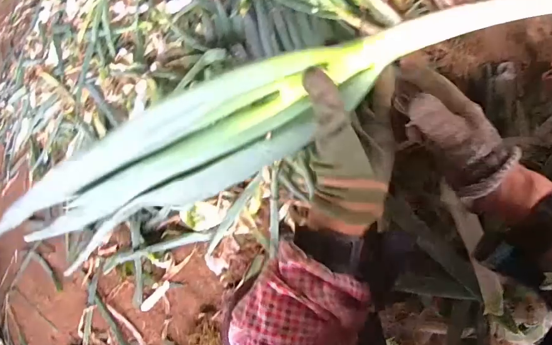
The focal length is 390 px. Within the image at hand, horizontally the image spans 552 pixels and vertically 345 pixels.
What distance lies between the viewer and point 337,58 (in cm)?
32.2

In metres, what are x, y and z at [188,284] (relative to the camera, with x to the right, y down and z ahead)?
(-0.227, 0.277, 0.915)

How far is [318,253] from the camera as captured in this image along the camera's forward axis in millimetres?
326

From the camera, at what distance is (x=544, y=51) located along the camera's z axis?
2.348 ft

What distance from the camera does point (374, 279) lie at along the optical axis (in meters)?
0.707

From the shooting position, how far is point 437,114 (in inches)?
11.59

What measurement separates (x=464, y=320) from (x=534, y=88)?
60.8 cm

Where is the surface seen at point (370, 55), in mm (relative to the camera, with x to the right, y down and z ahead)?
(81, -101, 317)

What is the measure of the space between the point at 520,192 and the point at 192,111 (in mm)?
299

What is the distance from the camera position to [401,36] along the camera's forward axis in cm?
30.6

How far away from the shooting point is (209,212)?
3.064ft

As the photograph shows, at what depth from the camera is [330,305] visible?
301mm

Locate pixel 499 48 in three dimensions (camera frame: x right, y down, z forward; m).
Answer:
(0.519, -0.288, 0.762)

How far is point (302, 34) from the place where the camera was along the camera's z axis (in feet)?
3.168
